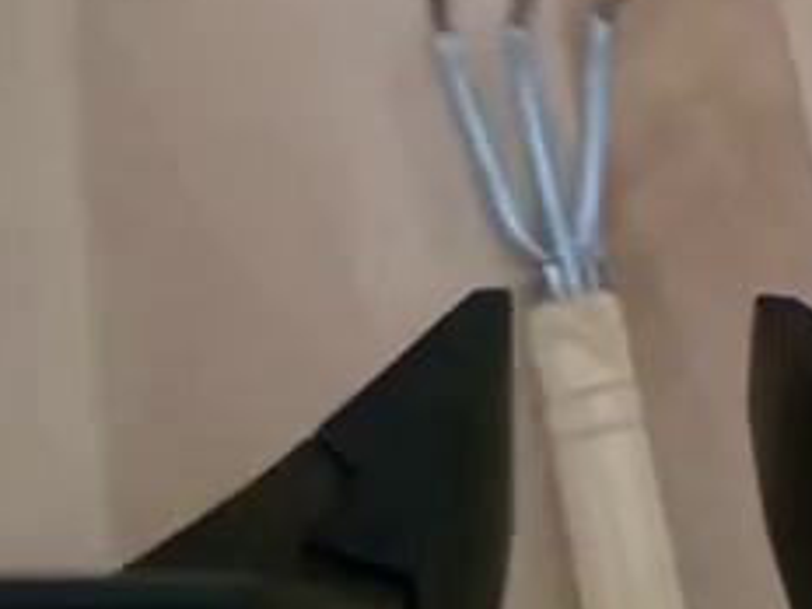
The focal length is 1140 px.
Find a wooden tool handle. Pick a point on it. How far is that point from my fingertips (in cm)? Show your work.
Where the fingertips would meet: pixel (651, 345), depth ≈ 10.9 cm
Wooden tool handle: pixel (579, 334), depth ≈ 20.9 cm
Forward = object depth − fingertip depth = 20.9 − 10.9 = 10.0 cm
Right of the fingertips ≈ -0.4 cm
Down from the fingertips ≈ 1.5 cm
Distance = √(forward² + right² + down²) = √(10.0² + (-0.4)² + 1.5²) = 10.1 cm
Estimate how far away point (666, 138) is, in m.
0.223
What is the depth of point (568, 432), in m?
0.204
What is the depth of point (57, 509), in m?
0.187
